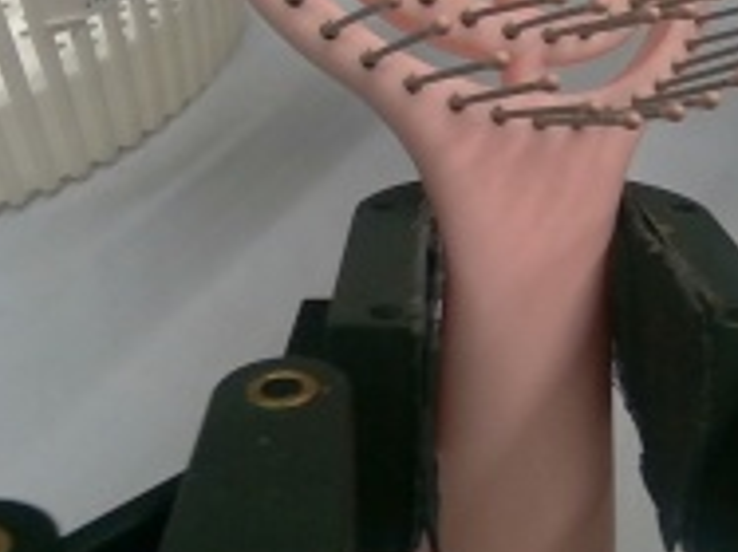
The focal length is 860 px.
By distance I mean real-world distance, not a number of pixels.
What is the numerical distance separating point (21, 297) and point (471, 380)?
0.440ft

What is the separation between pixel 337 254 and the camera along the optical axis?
0.20 meters

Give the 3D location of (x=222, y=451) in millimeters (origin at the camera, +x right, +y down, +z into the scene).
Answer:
(-10, 13, 66)

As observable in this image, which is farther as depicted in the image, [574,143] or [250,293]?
[250,293]

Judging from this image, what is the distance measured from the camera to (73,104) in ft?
0.64

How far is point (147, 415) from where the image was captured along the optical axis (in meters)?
0.17

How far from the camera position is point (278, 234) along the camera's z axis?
20.4cm

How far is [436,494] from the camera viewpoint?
87mm

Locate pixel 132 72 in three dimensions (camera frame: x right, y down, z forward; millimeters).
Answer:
(-54, -48, 202)

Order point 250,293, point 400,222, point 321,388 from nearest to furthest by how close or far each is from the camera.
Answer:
1. point 321,388
2. point 400,222
3. point 250,293

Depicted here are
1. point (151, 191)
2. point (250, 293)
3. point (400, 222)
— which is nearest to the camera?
point (400, 222)

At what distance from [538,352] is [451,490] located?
16 mm

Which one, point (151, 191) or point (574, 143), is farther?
point (151, 191)

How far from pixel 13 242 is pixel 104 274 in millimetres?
24

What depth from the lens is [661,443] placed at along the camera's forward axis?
0.08m

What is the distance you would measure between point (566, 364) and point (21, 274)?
14.6 cm

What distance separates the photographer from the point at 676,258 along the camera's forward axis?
0.08 metres

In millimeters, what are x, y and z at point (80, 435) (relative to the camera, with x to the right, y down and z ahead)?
(-54, 30, 171)

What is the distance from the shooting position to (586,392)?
8.8cm

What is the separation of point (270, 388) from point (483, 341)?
2.5cm

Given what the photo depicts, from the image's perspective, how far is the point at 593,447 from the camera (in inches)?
3.45

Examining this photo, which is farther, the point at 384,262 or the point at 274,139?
the point at 274,139

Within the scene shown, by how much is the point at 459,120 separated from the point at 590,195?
0.02 m
